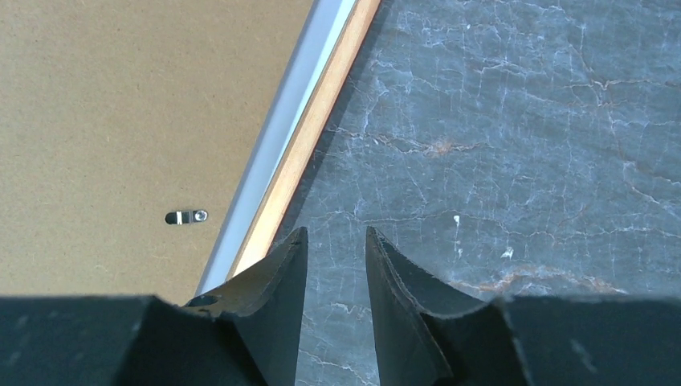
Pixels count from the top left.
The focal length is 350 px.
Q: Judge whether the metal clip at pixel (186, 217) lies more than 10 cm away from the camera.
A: yes
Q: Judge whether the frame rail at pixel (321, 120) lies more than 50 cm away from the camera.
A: no
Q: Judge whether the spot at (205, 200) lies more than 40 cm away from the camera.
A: no
